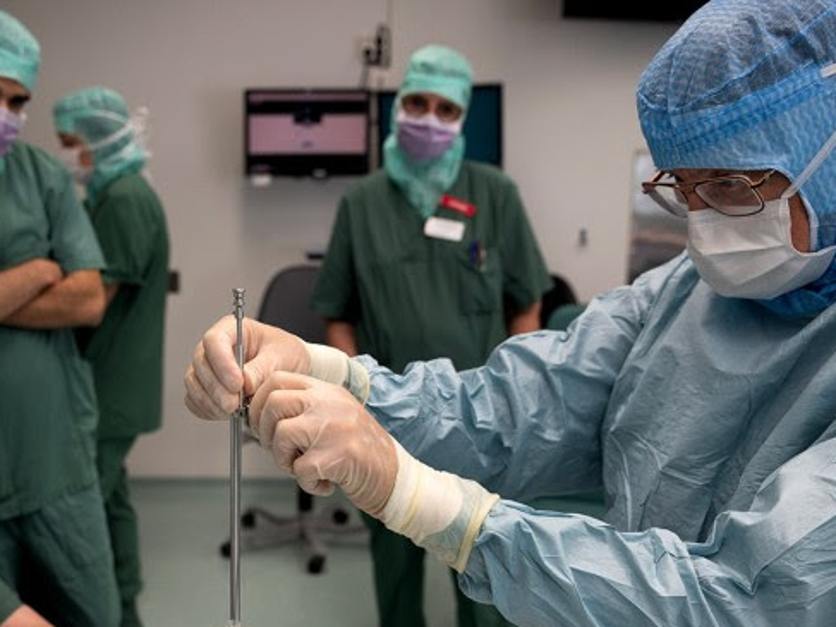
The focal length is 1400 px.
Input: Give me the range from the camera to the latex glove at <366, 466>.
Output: 1.26 metres.
